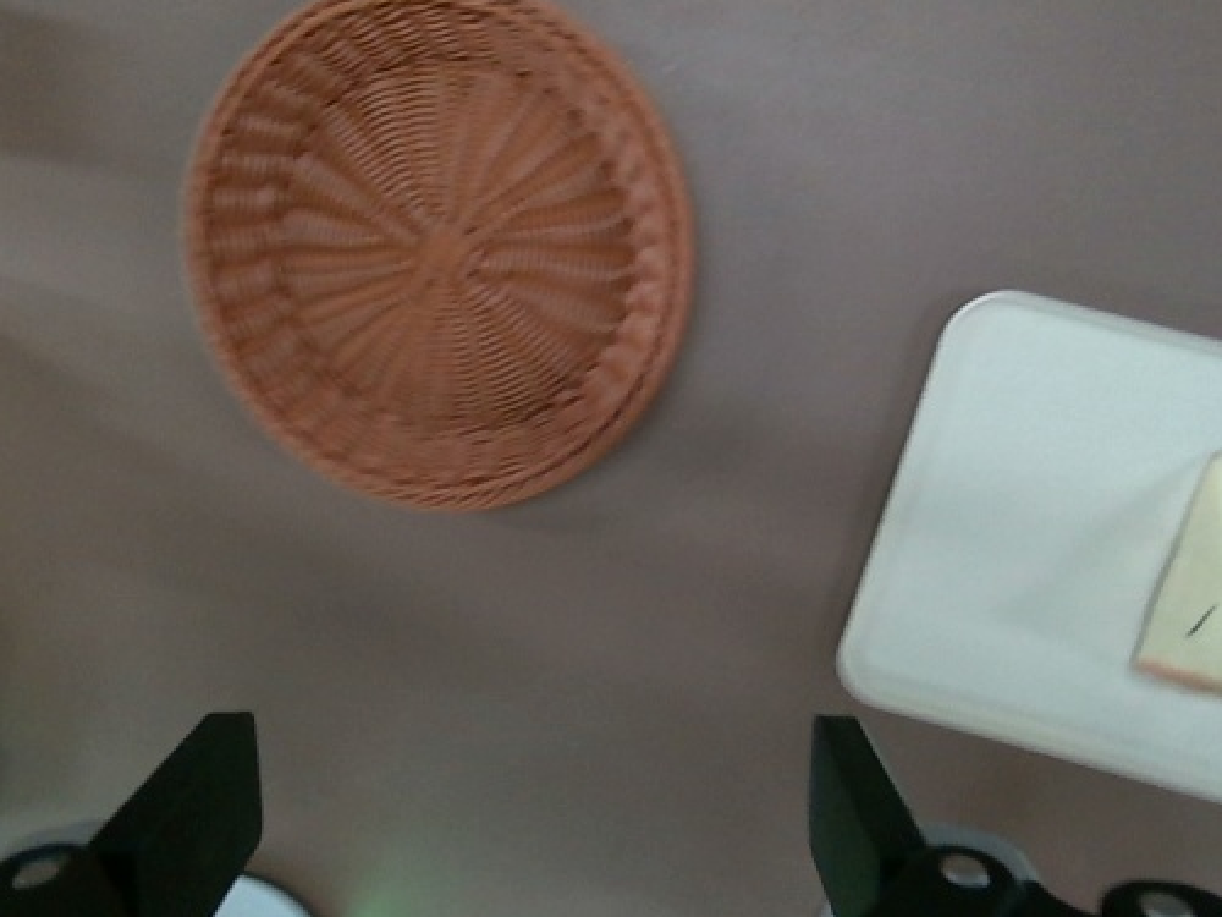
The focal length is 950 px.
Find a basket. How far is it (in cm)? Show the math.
Position in the image: (438, 240)
Opposite edges: (252, 53), (629, 430)
Size in the image = sqrt((629 - 252)^2 + (430 - 53)^2) = 533 px
Physical size ≈ 29.0 cm
Depth = focal length * physical size / size in the image = 950 * 29.0 / 533 = 51.7 cm
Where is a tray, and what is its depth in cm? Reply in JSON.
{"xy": [1071, 534], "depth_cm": 56.5}
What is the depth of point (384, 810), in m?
0.68
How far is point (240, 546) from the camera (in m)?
0.64
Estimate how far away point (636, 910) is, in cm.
66.5
